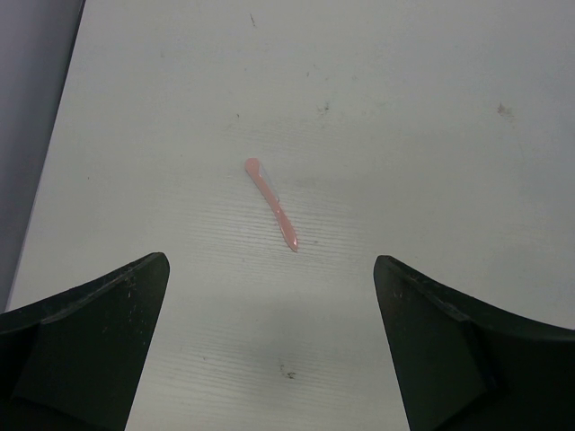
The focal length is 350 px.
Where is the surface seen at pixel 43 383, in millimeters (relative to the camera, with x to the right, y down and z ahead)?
(-51, 34, 73)

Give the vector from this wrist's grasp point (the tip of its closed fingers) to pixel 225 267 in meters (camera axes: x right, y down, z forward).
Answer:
(-0.052, 0.028, 0.198)

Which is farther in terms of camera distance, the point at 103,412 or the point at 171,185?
the point at 171,185

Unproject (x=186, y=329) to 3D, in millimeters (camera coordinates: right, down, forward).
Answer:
(-94, 105, 338)

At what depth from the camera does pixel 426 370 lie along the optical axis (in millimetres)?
97

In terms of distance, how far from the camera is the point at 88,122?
1.220 feet

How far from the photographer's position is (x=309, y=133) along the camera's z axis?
37.0cm

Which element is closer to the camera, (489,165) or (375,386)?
(375,386)

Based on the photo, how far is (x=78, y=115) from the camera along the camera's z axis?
14.69 inches

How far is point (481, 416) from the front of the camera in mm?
73

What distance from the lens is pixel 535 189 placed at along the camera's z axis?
0.360m

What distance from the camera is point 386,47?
386 mm

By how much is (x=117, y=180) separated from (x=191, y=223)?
92 mm

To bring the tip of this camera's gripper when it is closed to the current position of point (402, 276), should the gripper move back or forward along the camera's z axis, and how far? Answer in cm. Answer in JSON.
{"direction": "back", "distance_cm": 3.3}

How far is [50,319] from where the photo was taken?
7.7 centimetres

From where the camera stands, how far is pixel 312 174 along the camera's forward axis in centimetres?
36.2

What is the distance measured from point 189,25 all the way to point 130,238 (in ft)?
0.803

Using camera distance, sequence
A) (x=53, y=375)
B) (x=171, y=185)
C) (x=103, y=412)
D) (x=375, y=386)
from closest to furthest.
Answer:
1. (x=53, y=375)
2. (x=103, y=412)
3. (x=375, y=386)
4. (x=171, y=185)

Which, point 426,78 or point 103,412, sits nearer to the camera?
point 103,412

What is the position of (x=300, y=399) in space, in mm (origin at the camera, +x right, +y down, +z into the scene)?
(16, 168, 329)

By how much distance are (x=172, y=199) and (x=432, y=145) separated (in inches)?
10.86

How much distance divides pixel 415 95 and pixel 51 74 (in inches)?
16.03

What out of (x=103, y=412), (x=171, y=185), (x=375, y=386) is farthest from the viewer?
(x=171, y=185)

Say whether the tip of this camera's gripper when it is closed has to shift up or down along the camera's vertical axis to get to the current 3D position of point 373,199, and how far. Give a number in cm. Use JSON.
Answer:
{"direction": "up", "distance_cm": 3.9}

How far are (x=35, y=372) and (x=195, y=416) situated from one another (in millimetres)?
299

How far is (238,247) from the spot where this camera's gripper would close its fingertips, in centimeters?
20.5

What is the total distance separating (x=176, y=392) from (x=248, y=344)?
81mm
